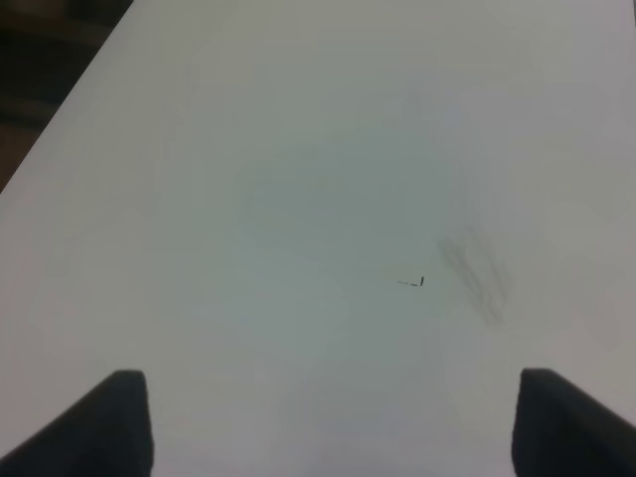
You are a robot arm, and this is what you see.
Prompt: Please determine whether the spot at 179,339 is closer to the camera than the spot at 247,122. (yes/no)
Response: yes

